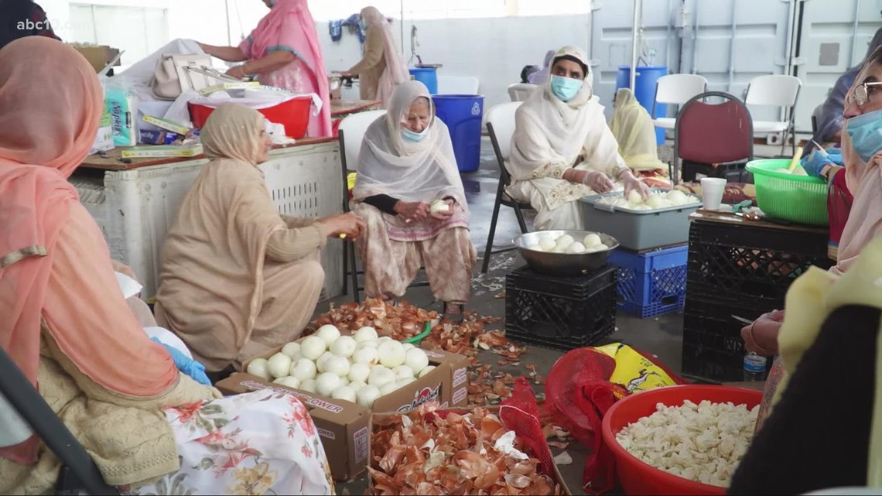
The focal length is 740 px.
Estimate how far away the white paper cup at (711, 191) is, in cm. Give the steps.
Opposite edges: (713, 177), (713, 210)
True size ≈ 14.6 cm
Size in pixels = 210 − 177 = 33 px
Depth = focal length × true size ÷ size in pixels = 740 × 14.6 ÷ 33 = 327.4 cm
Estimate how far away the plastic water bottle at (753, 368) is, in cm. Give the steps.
Opposite edges: (755, 352), (755, 381)
True size ≈ 11.3 cm
Size in pixels = 381 − 352 = 29 px
Depth = focal length × true size ÷ size in pixels = 740 × 11.3 ÷ 29 = 288.3 cm
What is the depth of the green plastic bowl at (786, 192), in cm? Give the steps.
Opposite edges: (755, 192), (827, 192)
True size ≈ 28.5 cm
Size in pixels = 827 − 755 = 72 px
Depth = focal length × true size ÷ size in pixels = 740 × 28.5 ÷ 72 = 292.9 cm
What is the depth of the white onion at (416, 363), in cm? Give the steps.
Opposite edges: (406, 349), (426, 367)
True size ≈ 10.3 cm
Size in pixels = √((426 − 406)² + (367 − 349)²) = 27 px
Depth = focal length × true size ÷ size in pixels = 740 × 10.3 ÷ 27 = 282.3 cm
